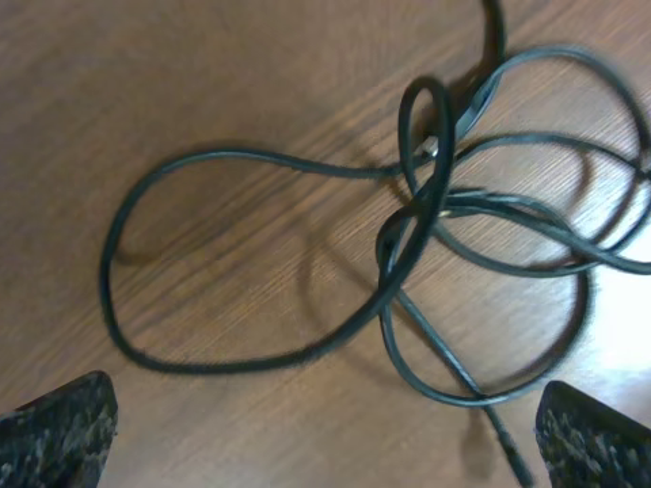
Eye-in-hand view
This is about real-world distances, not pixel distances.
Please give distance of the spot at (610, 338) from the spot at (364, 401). ~150 millimeters
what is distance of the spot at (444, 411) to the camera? ~253 millimeters
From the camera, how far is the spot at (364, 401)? ~253 millimeters
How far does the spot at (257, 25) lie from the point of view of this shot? ~251 millimeters
